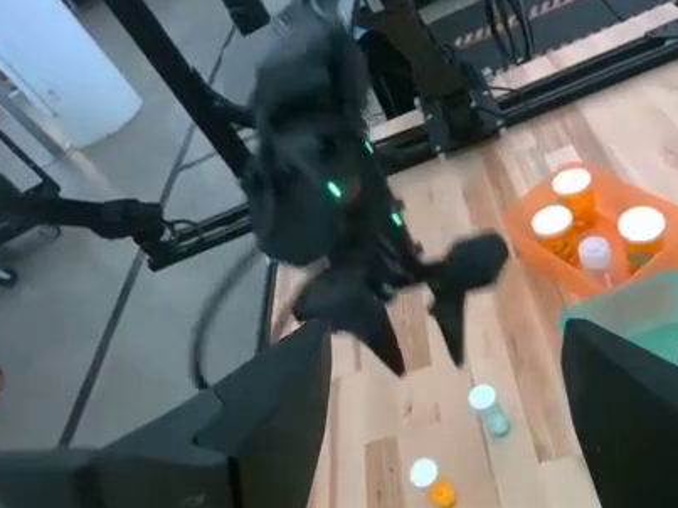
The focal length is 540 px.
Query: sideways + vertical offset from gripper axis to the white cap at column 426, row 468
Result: right by 2.0 centimetres / down by 29.6 centimetres
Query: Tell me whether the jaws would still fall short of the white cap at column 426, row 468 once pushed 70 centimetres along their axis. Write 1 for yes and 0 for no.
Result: 0
